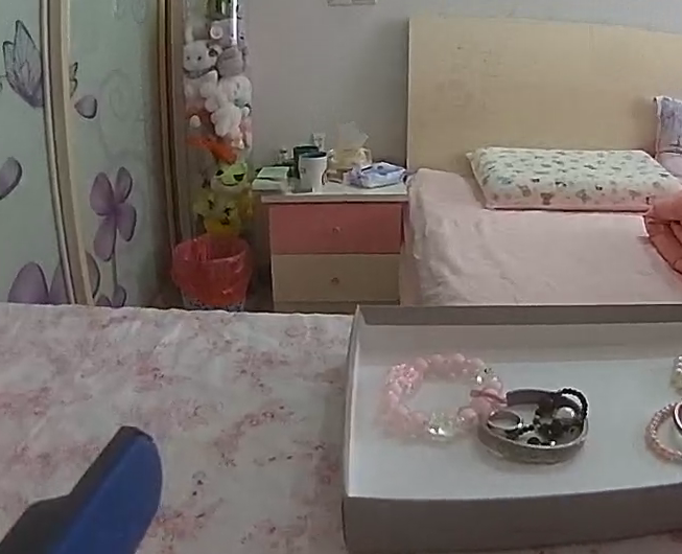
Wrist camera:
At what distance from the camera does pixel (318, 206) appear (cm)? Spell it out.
Two hundred five centimetres
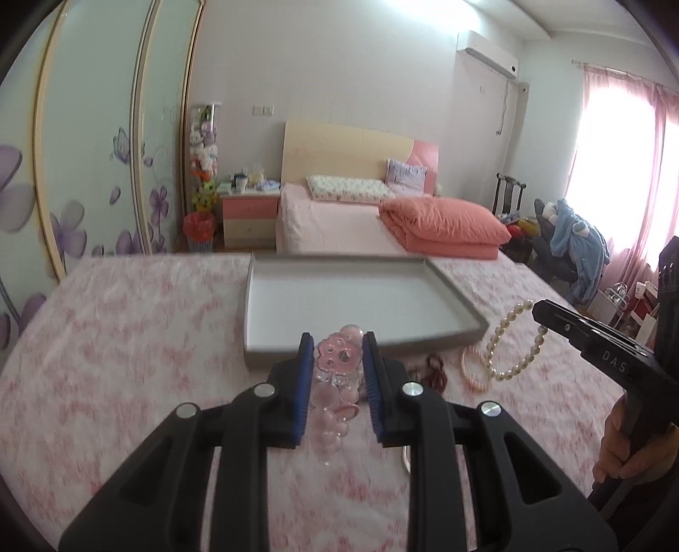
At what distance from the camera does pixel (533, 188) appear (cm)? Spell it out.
Two hundred twenty-two centimetres
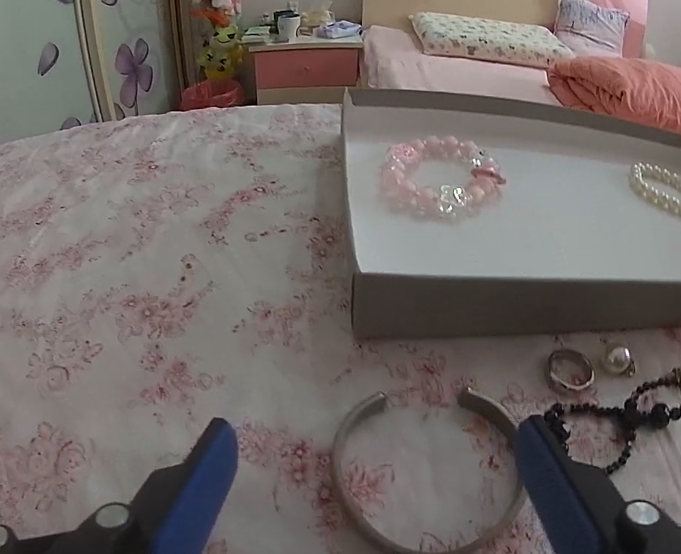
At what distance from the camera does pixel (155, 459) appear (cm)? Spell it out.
Fourteen centimetres
